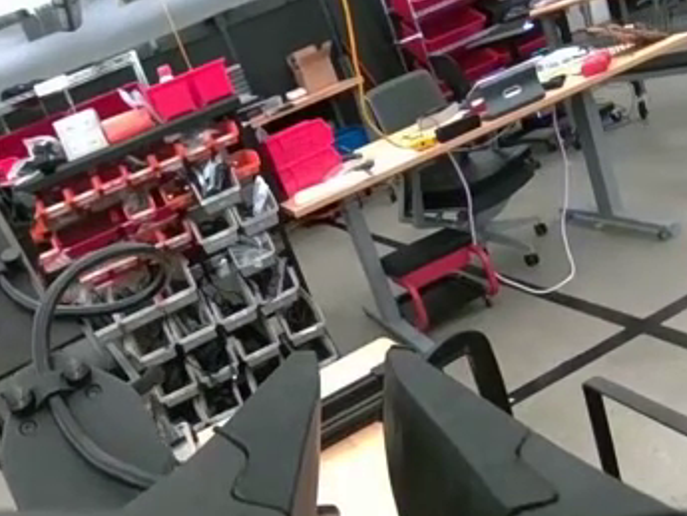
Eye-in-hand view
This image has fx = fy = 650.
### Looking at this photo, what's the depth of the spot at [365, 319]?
3.09 meters.

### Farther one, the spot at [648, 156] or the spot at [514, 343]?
The spot at [648, 156].

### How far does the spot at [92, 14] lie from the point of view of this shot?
5.00 meters.

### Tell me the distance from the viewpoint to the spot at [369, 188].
2.46 meters.

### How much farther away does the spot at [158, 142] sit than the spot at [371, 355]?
1.32 meters.

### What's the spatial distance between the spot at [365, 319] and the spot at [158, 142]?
1.36 meters.

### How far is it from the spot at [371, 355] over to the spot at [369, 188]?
1.64 meters.

